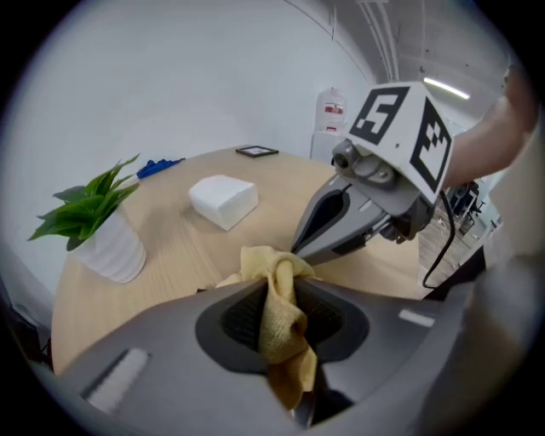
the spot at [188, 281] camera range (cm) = 14
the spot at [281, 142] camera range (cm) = 106
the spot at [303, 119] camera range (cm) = 107
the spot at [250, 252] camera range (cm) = 13
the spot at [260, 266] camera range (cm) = 12
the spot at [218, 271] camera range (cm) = 15
